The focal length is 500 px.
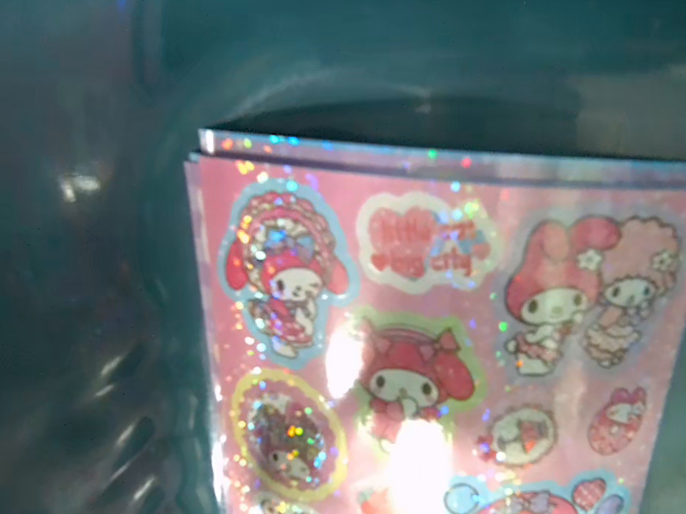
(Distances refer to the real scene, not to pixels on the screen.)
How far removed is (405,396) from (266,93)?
0.056m

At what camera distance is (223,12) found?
8.1 centimetres

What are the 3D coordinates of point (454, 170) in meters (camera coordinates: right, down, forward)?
(0.019, -0.013, 0.082)

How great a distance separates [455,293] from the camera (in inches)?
3.45

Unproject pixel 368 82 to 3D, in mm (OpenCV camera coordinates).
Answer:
(5, -26, 83)

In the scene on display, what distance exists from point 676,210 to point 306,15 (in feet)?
0.221

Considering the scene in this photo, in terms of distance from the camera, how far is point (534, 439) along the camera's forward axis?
94 millimetres

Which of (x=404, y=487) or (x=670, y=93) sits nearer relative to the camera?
(x=670, y=93)

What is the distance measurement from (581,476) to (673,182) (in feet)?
0.188

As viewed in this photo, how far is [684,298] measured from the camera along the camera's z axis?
8.3 cm

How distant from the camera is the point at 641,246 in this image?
8.2 centimetres

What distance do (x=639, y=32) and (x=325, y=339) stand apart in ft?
0.228

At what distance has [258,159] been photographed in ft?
0.284

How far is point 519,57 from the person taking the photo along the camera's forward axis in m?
0.079

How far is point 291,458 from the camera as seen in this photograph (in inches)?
4.05

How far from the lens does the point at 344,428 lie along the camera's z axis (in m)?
0.098

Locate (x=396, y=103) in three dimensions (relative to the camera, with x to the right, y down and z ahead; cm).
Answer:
(0.9, -2.3, 8.4)

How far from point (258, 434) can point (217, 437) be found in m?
0.011

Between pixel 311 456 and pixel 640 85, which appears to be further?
pixel 311 456

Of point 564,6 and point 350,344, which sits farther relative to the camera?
point 350,344

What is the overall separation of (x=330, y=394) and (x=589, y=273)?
2.09 inches
